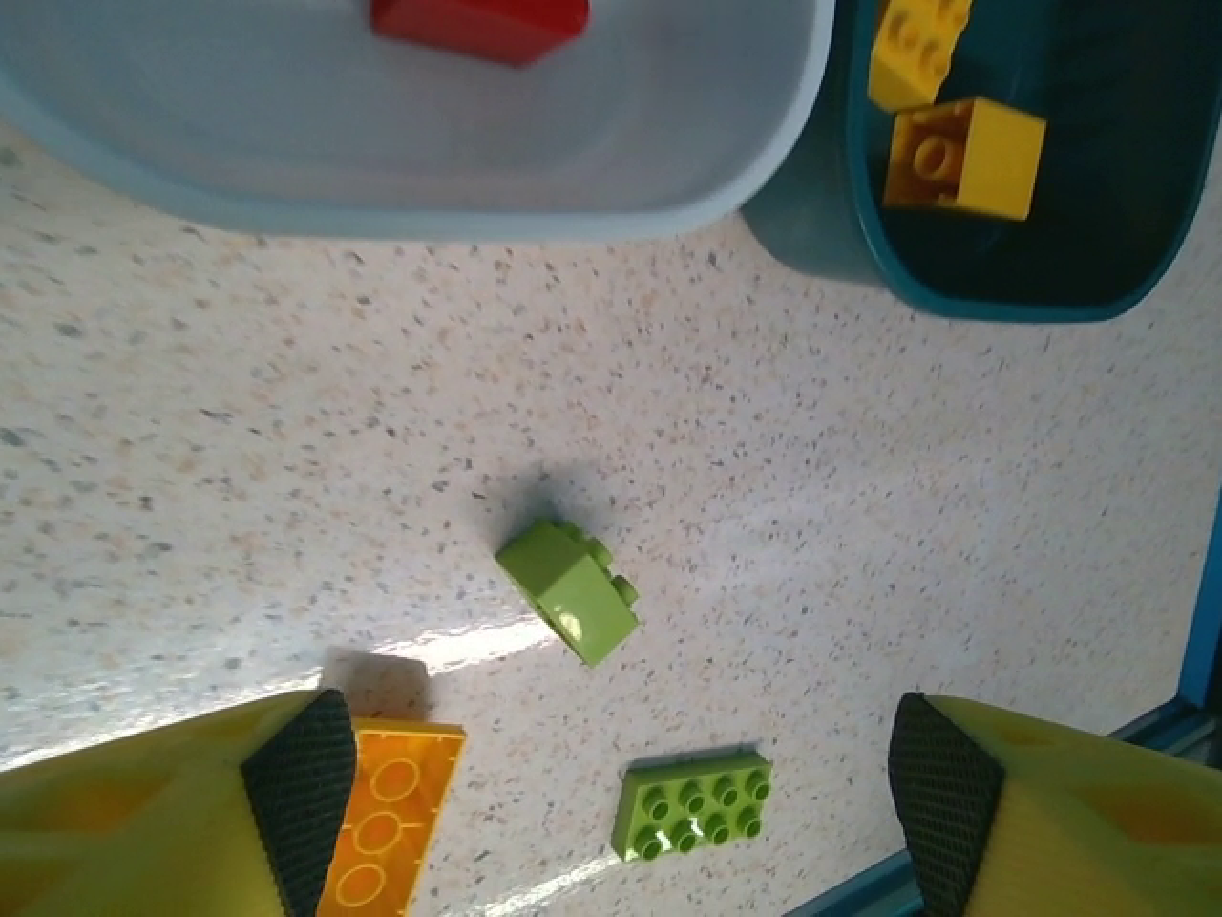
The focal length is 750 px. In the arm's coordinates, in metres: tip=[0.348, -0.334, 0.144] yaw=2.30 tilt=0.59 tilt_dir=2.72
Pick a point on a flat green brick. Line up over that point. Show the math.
Flat green brick: pixel (690, 807)
Going straight down, the gripper lands at: (375, 486)
Offset right in the picture ~ 0.100 m
Offset up in the picture ~ -0.137 m
Picture right, in the arm's axes = (cos(yaw), sin(yaw)) = (cos(2.30), sin(2.30)) = (-0.666, 0.746)
Picture up, in the arm's axes = (-sin(yaw), cos(yaw)) = (-0.746, -0.666)
Move = offset right * picture right + offset up * picture up = 0.100 * (-0.666, 0.746) + (-0.137) * (-0.746, -0.666) = (0.036, 0.166) m
New position = tip + move = (0.348, -0.334) + (0.036, 0.166) = (0.384, -0.168) m
Length of the move = sqrt(0.036**2 + 0.166**2) = 0.170 m
Lined up to begin with (within 0.02 m)? 0.170 >= 0.02, so no
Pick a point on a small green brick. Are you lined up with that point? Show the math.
Small green brick: pixel (569, 593)
Going straight down, the gripper lands at: (375, 486)
Offset right in the picture ~ 0.043 m
Offset up in the picture ~ -0.029 m
Picture right, in the arm's axes = (cos(yaw), sin(yaw)) = (cos(2.30), sin(2.30)) = (-0.666, 0.746)
Picture up, in the arm's axes = (-sin(yaw), cos(yaw)) = (-0.746, -0.666)
Move = offset right * picture right + offset up * picture up = 0.043 * (-0.666, 0.746) + (-0.029) * (-0.746, -0.666) = (-0.007, 0.051) m
New position = tip + move = (0.348, -0.334) + (-0.007, 0.051) = (0.341, -0.283) m
Length of the move = sqrt((-0.007)**2 + 0.051**2) = 0.051 m
Lined up (within 0.02 m)? 0.051 >= 0.02, so no
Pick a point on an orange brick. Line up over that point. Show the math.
Orange brick: pixel (392, 822)
Going straight down, the gripper lands at: (375, 486)
Offset right in the picture ~ -0.008 m, after correcting for the viewing angle (in raw pixels, the point is right of the landing spot)
Offset up in the picture ~ -0.091 m
Picture right, in the arm's axes = (cos(yaw), sin(yaw)) = (cos(2.30), sin(2.30)) = (-0.666, 0.746)
Picture up, in the arm's axes = (-sin(yaw), cos(yaw)) = (-0.746, -0.666)
Move = offset right * picture right + offset up * picture up = -0.008 * (-0.666, 0.746) + (-0.091) * (-0.746, -0.666) = (0.073, 0.055) m
New position = tip + move = (0.348, -0.334) + (0.073, 0.055) = (0.421, -0.279) m
Length of the move = sqrt(0.073**2 + 0.055**2) = 0.091 m
Lined up to begin with (within 0.02 m)? 0.091 >= 0.02, so no
